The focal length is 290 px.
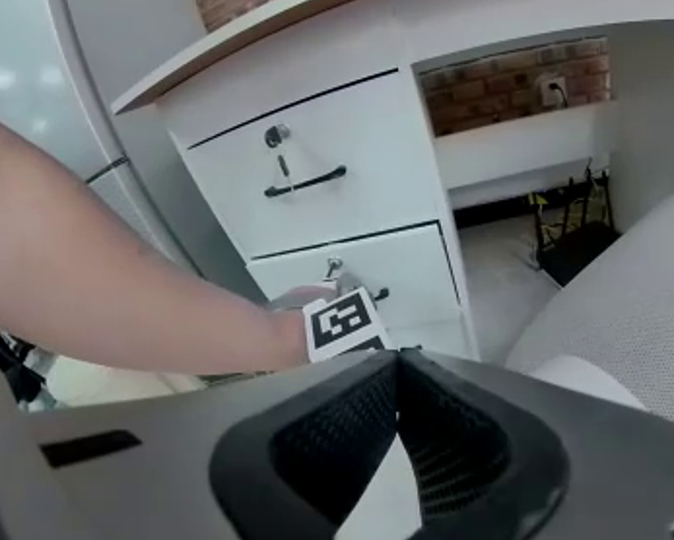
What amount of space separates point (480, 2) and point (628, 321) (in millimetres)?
333

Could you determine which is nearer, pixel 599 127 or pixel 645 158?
pixel 645 158

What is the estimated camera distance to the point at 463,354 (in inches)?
21.90

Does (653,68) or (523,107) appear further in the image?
(523,107)

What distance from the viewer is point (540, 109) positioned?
703 mm

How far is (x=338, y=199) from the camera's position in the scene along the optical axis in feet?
1.171

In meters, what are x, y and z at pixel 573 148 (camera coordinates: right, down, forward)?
(0.591, -0.287, 0.543)

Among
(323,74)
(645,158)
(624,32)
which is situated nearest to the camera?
(323,74)

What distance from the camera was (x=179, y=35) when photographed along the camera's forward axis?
0.647m

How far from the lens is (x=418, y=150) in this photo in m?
0.293

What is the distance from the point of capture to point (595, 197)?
733 mm

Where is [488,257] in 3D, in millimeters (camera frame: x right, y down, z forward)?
(480, -27, 863)

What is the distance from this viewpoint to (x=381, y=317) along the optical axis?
0.496 metres

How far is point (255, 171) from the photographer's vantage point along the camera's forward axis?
36.1 cm

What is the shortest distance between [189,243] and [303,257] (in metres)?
0.404

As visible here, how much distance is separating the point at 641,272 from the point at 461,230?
2.762ft

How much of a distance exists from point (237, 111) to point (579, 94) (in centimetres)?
101.4

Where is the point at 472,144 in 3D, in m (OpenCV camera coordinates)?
(0.324, -0.298, 0.611)

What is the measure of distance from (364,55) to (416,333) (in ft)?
1.478

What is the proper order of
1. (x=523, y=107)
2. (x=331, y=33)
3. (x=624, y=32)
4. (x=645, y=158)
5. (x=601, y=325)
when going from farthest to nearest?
(x=523, y=107) → (x=645, y=158) → (x=624, y=32) → (x=331, y=33) → (x=601, y=325)

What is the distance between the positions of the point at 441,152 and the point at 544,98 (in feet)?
1.538

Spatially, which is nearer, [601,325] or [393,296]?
[601,325]

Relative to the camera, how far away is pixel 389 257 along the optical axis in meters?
0.403
